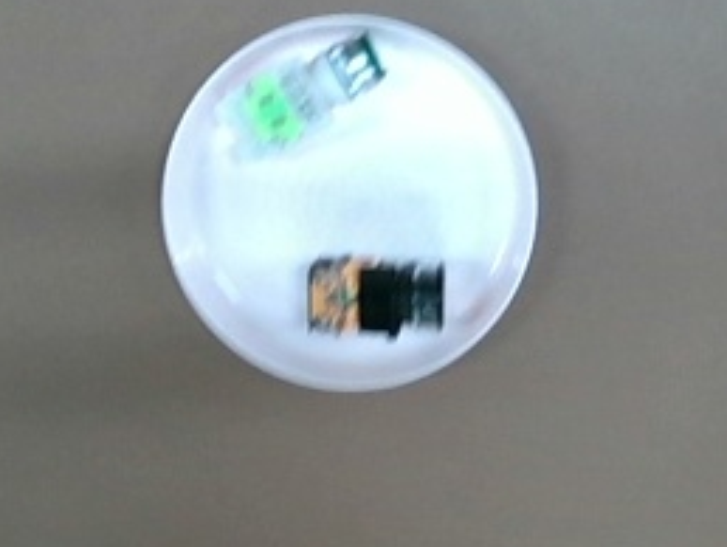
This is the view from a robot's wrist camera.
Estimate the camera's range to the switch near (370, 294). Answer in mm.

540

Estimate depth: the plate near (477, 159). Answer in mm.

543

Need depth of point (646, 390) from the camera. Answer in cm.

56.3

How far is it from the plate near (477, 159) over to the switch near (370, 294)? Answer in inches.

3.4

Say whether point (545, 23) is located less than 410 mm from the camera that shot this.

Nope.

